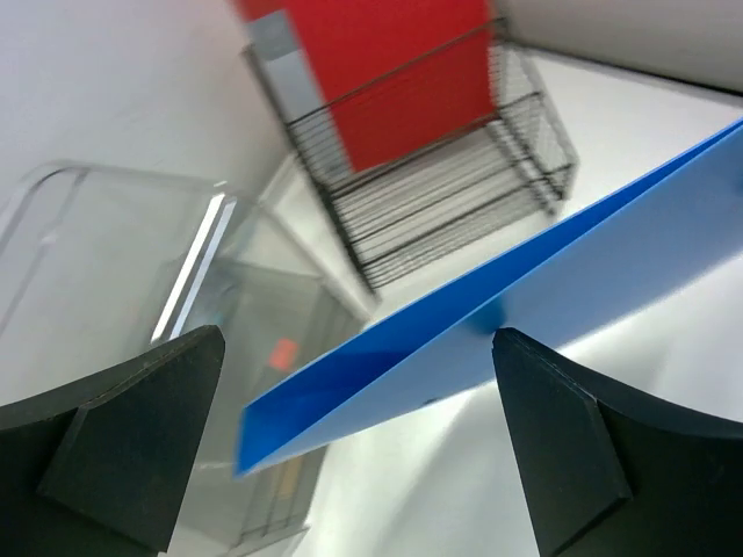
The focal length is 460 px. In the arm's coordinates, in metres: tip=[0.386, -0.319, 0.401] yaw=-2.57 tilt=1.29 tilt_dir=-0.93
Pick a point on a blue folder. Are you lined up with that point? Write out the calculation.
Blue folder: pixel (532, 283)
Spot straight below the gripper: (452, 433)
Offset right in the picture ≈ 0.055 m
Offset up in the picture ≈ 0.006 m
Picture right, in the arm's axes = (cos(yaw), sin(yaw)) = (cos(-2.57), sin(-2.57)) = (-0.841, -0.541)
Picture up, in the arm's axes = (-sin(yaw), cos(yaw)) = (0.541, -0.841)
Move = offset right × picture right + offset up × picture up = 0.055 × (-0.841, -0.541) + 0.006 × (0.541, -0.841) = (-0.043, -0.035) m
Target = tip + move = (0.386, -0.319) + (-0.043, -0.035) = (0.343, -0.354) m
Distance to move = √((-0.043)² + (-0.035)²) = 0.055 m
Lined up (within 0.02 m)? 0.055 ≥ 0.02, so no
